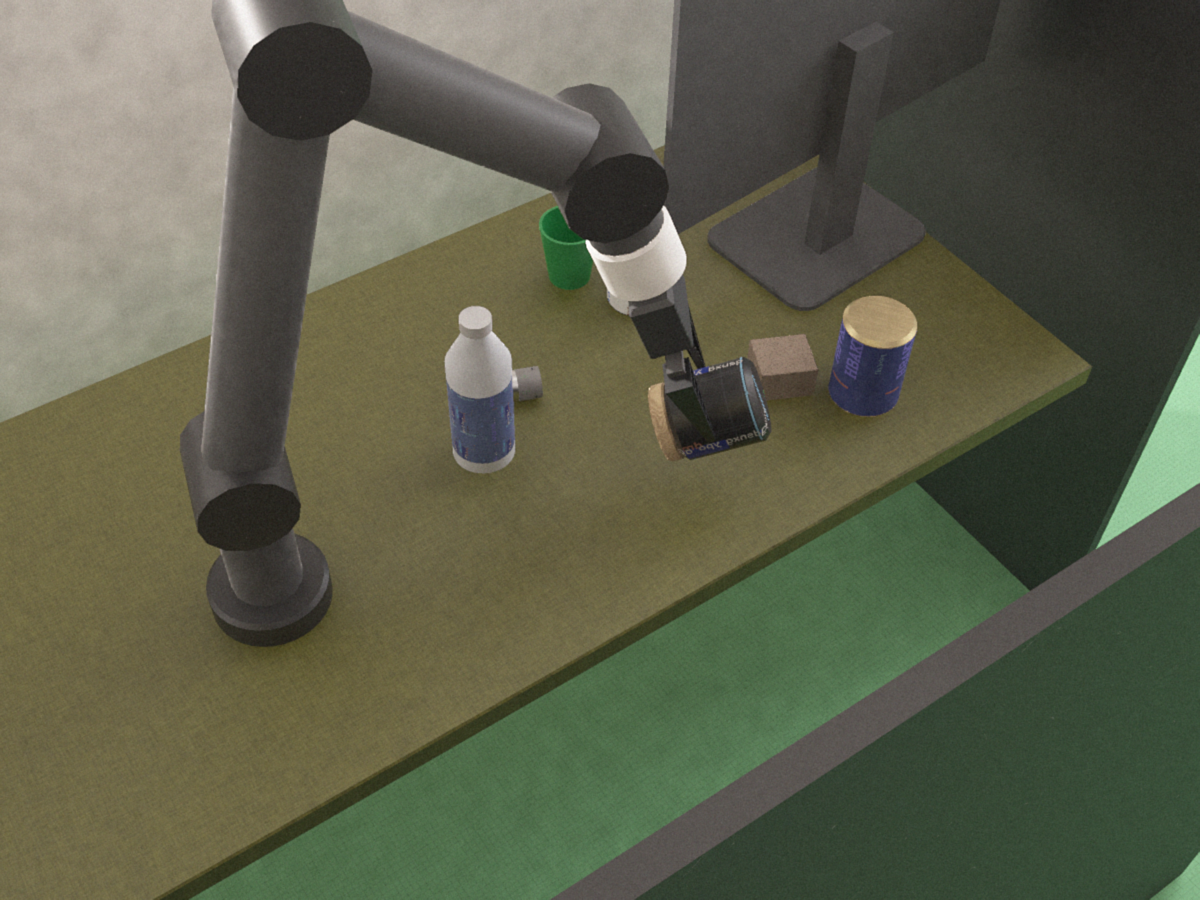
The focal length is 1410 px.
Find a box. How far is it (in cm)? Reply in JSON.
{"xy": [784, 366], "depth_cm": 146.4}
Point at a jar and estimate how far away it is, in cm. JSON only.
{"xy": [724, 408], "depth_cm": 128.5}
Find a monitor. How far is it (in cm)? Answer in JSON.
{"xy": [796, 109], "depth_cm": 145.5}
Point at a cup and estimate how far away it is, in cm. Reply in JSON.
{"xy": [564, 252], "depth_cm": 153.7}
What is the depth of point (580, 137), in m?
1.040
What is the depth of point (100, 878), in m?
1.135
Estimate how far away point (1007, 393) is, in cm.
149.9
